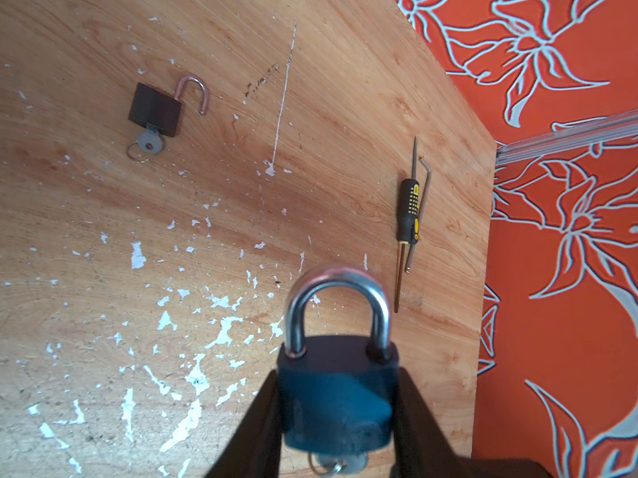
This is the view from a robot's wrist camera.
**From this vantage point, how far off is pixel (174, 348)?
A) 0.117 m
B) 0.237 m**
B)

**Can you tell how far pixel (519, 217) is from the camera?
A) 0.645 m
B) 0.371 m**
A)

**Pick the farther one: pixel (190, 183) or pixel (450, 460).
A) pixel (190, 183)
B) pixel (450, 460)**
A)

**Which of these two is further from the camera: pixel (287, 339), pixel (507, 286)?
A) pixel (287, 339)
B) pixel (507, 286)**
B)

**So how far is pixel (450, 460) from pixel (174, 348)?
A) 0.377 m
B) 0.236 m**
B)

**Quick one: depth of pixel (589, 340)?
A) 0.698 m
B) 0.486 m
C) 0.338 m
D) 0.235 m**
B)

